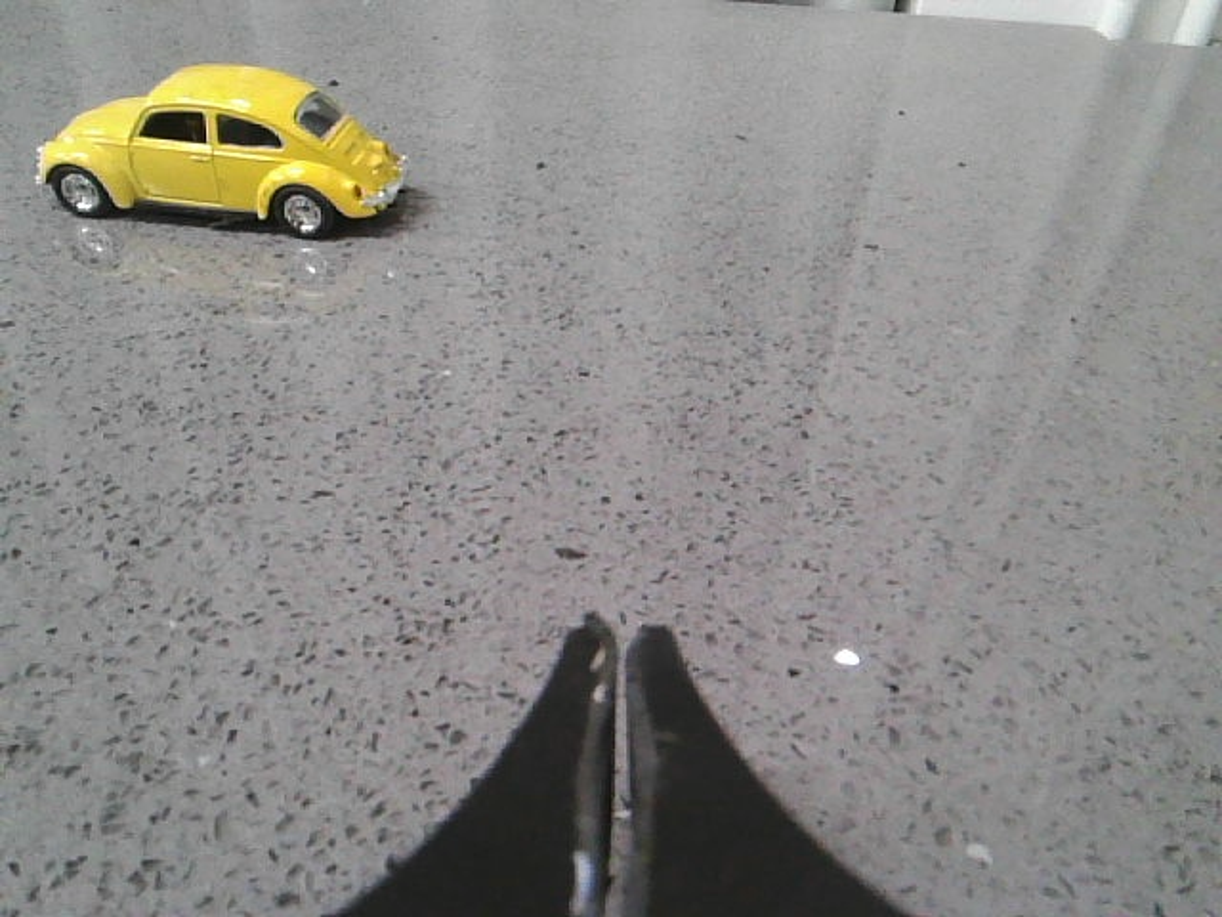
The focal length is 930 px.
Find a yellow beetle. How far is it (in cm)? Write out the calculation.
Location: (220, 151)
Edges: (216, 211), (229, 66)
Size in the image = √((229 - 216)² + (211 - 66)²) = 146 px
Real size ≈ 4.5 cm
Distance from the camera = focal length · real size / size in the image = 930 · 4.5 / 146 = 28.7 cm
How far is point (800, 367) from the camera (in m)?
0.26
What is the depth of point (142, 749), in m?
0.15
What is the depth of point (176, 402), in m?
0.23
